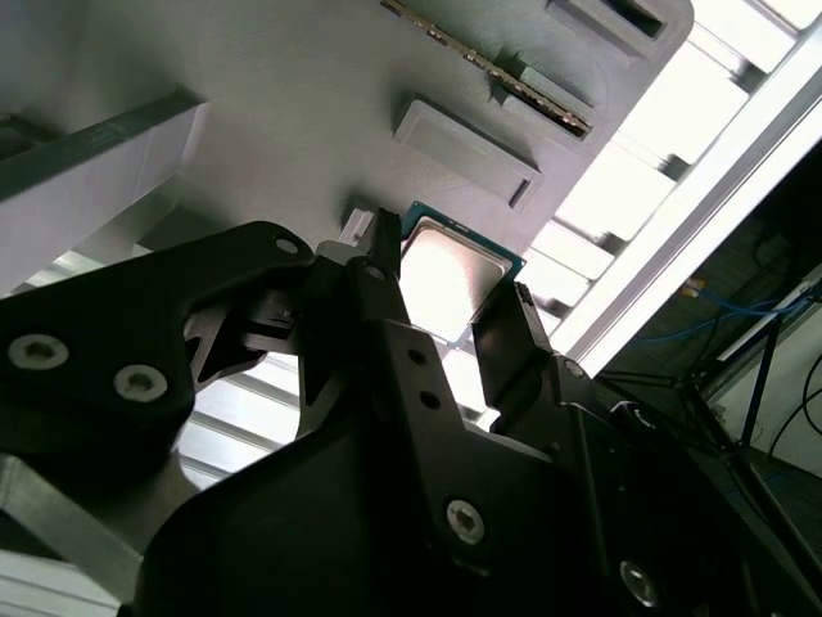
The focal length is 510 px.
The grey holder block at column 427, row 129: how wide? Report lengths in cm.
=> 1.6 centimeters.
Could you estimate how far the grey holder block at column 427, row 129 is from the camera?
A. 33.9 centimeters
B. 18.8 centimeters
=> B.
